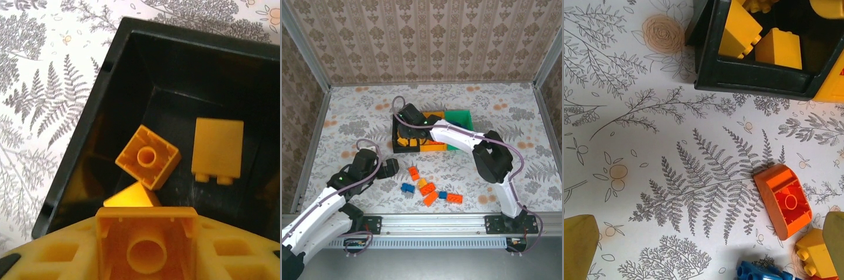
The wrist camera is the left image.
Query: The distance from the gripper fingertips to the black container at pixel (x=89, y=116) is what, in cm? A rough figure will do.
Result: Estimated at 7 cm.
